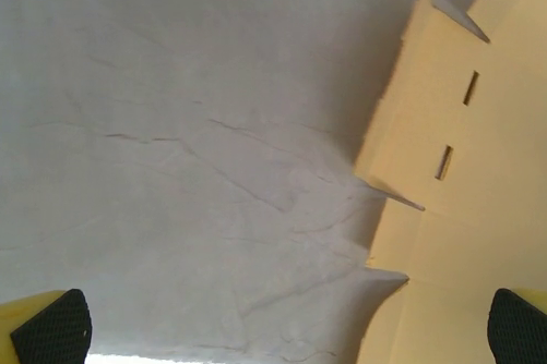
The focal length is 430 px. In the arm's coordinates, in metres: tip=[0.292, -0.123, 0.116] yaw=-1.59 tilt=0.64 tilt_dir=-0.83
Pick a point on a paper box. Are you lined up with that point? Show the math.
Paper box: at (509, 159)
Going straight down, the gripper lands at: (174, 228)
Gap right in the image ~ 0.211 m
Gap up in the image ~ 0.023 m
Image right, in the arm's axes = (cos(yaw), sin(yaw)) = (cos(-1.59), sin(-1.59)) = (-0.019, -1.000)
Image up, in the arm's axes = (-sin(yaw), cos(yaw)) = (1.000, -0.019)
Move = gap right * image right + gap up * image up = 0.211 * (-0.019, -1.000) + 0.023 * (1.000, -0.019) = (0.019, -0.211) m
Target = tip + move = (0.292, -0.123) + (0.019, -0.211) = (0.311, -0.334) m
Length of the move = sqrt(0.019**2 + (-0.211)**2) = 0.212 m
Lined up (within 0.02 m)? 0.212 >= 0.02, so no
